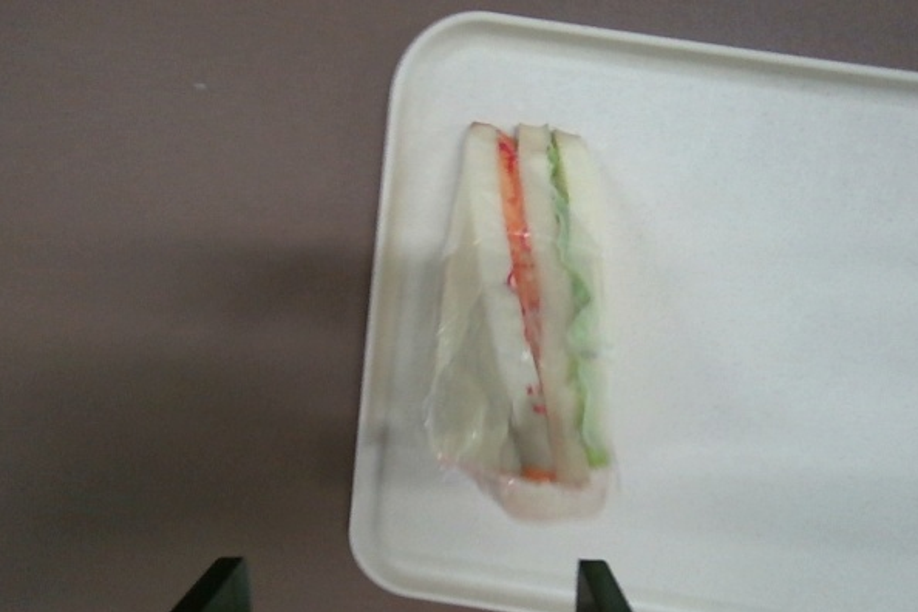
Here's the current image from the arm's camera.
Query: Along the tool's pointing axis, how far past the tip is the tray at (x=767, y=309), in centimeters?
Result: 11.1
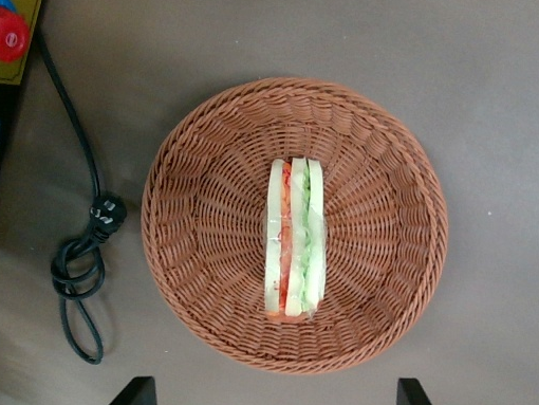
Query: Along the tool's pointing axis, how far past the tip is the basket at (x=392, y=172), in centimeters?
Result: 24.6
